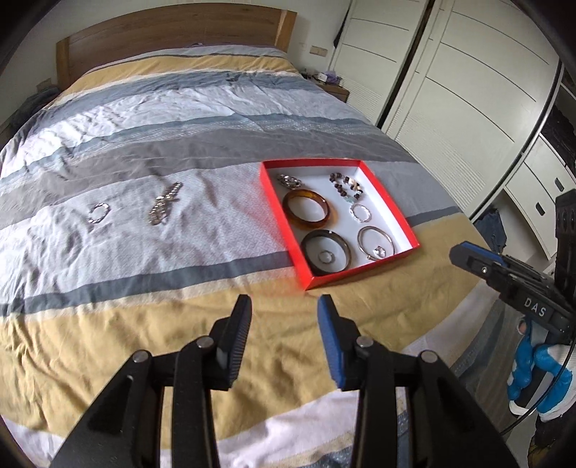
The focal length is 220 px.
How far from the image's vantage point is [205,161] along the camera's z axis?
362 millimetres

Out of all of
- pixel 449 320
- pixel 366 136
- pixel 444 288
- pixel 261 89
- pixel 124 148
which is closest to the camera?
pixel 449 320

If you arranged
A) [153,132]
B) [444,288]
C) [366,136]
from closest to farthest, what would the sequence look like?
[444,288] → [153,132] → [366,136]

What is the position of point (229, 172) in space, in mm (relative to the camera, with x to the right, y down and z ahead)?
(-94, -119, 354)

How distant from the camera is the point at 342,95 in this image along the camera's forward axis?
1.495 meters

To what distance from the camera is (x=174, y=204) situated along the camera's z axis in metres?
0.291

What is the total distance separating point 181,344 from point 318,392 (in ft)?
0.497

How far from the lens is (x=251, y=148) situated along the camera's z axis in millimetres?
412

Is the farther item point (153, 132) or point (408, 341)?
point (153, 132)

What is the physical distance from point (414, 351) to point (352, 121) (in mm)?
721

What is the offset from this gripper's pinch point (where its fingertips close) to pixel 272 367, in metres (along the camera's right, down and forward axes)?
(-0.012, 0.092, 0.068)

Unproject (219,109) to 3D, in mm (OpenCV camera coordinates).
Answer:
(-186, -376, 524)

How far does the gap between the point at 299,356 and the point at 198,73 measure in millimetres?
1196

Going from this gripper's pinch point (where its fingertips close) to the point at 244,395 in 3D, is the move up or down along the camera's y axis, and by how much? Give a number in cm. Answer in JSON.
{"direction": "down", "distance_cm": 11.4}

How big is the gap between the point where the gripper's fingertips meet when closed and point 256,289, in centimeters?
12.3

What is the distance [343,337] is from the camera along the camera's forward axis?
0.080 meters

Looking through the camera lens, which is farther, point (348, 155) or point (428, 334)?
point (348, 155)

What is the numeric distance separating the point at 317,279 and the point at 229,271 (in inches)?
4.04

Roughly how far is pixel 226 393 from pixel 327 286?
0.173m

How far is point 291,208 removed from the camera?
334 mm

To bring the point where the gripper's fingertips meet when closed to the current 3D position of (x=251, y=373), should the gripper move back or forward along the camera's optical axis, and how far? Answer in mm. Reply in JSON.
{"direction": "forward", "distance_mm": 59}

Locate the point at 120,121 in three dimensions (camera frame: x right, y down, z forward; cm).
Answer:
(-47.0, -34.7, 42.8)

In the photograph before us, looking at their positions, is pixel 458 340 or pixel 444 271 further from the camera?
pixel 444 271

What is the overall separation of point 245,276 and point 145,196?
205 millimetres

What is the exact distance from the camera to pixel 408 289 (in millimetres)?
280

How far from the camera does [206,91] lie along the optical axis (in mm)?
625

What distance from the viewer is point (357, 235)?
1.099 ft
